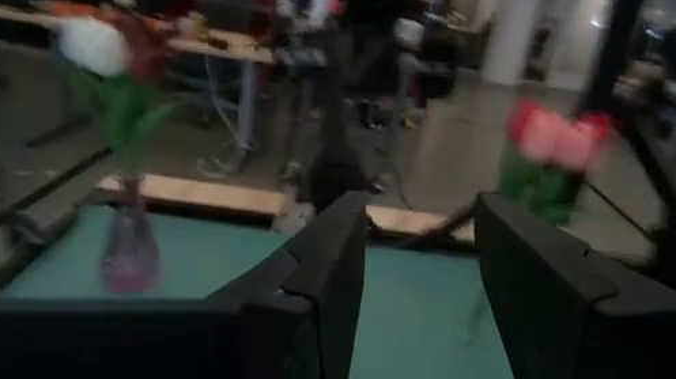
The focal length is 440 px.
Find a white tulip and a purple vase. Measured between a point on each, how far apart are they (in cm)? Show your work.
White tulip: at (93, 45), depth ≈ 40.5 cm
Purple vase: at (129, 264), depth ≈ 53.3 cm
Gap across the image ≈ 24.3 cm
Depth gap = 53.3 - 40.5 = 12.8 cm
Straight-line distance = sqrt(gap across the image^2 + depth gap^2) = sqrt(24.3^2 + 12.8^2) = 27.5 cm
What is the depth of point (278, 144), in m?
3.508
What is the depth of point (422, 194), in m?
3.043
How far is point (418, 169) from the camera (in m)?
3.453
